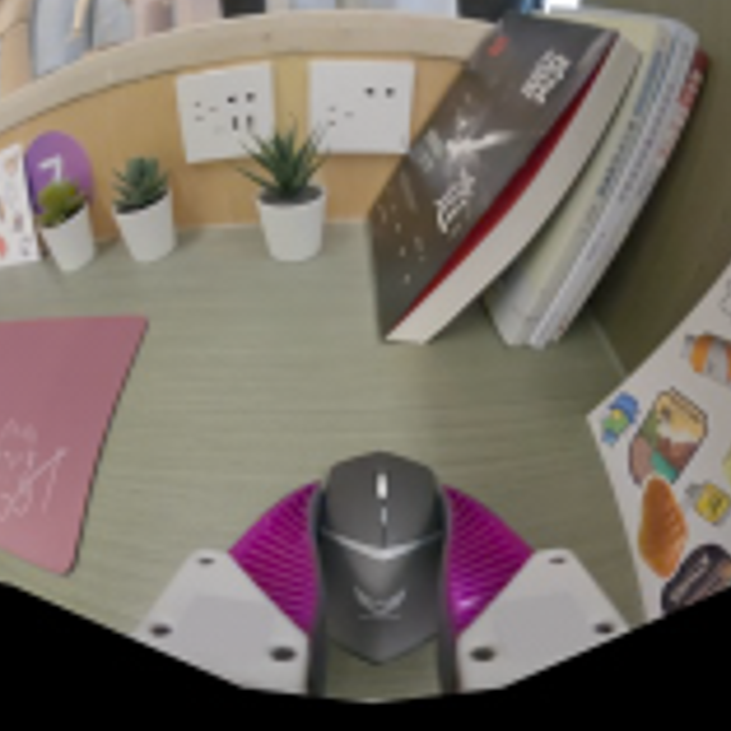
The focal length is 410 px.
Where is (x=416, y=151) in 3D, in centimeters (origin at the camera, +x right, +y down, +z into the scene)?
(4.4, -18.4, 31.5)

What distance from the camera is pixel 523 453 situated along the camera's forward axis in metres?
0.223

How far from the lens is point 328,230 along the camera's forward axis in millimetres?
382

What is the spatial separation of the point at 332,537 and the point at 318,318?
197 mm

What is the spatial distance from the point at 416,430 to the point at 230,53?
1.097 feet

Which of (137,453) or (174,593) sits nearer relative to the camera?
(174,593)

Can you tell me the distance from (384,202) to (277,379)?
0.648ft

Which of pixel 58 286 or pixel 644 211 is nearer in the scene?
pixel 644 211

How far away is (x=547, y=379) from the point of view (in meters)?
0.260

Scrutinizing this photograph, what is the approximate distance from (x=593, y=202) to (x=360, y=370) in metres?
0.179

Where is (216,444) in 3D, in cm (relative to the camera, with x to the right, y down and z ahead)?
(-8.7, 4.7, 22.5)

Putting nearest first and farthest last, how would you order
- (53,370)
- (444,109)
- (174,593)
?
(174,593)
(53,370)
(444,109)

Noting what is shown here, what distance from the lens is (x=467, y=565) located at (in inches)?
3.91

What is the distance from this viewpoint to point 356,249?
0.359 m

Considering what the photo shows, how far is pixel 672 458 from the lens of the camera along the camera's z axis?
0.549ft

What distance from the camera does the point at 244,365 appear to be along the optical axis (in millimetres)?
265

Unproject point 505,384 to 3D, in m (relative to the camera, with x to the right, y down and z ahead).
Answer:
(0.092, 0.013, 0.258)

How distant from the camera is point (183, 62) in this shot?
25.4 centimetres

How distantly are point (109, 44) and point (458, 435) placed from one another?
0.725 metres

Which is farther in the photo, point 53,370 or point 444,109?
point 444,109

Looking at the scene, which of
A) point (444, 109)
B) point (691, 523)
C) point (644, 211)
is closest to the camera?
point (691, 523)

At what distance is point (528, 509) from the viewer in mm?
200

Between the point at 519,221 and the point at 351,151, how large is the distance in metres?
0.197
